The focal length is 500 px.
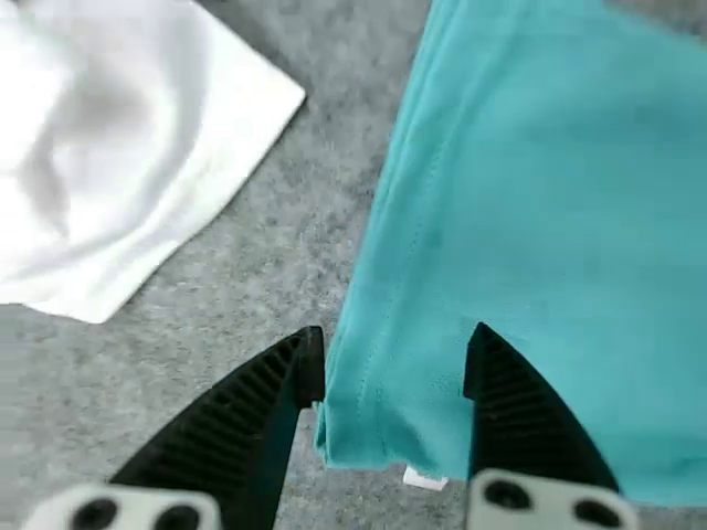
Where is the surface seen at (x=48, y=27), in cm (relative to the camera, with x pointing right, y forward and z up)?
(-7.5, 12.8, 5.9)

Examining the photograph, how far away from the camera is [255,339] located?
6.54 inches

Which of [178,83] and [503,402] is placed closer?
[503,402]

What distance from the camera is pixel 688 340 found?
15.6 centimetres

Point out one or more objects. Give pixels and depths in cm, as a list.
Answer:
- crumpled white cloth (101, 145): 14.0 cm

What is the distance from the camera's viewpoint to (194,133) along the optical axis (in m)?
0.139

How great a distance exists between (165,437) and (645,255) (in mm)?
141

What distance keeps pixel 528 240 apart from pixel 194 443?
0.354 feet

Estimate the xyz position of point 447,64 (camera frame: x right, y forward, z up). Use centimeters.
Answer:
(2.9, 13.3, 5.2)

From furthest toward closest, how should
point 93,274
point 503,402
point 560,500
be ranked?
point 93,274 → point 503,402 → point 560,500

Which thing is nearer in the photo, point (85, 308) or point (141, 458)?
point (141, 458)

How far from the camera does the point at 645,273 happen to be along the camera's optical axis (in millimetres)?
152

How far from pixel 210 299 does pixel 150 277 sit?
19mm

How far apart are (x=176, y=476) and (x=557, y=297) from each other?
0.120 meters

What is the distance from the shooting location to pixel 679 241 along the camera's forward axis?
150 millimetres

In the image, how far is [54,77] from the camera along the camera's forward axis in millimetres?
131

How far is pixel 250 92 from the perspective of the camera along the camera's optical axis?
135 mm

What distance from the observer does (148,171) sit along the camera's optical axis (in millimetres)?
143
